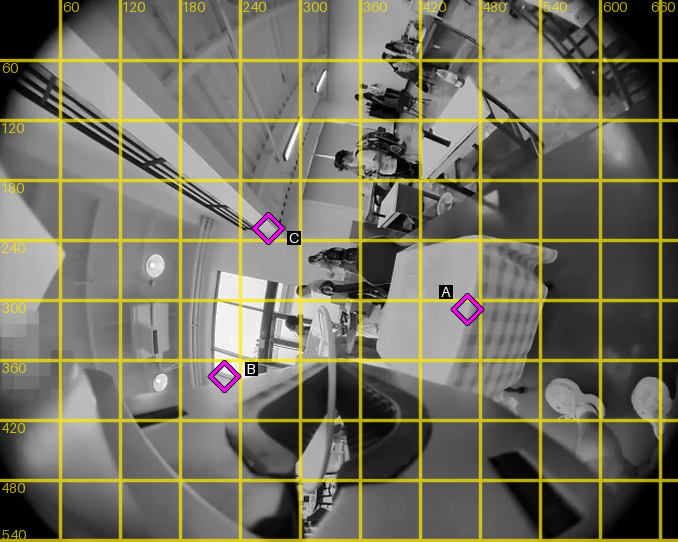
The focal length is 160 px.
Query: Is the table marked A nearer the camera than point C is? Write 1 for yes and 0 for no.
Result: 1
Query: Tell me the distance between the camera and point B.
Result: Approximately 3.83 meters.
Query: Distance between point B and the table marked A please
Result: Approximately 6.06 meters.
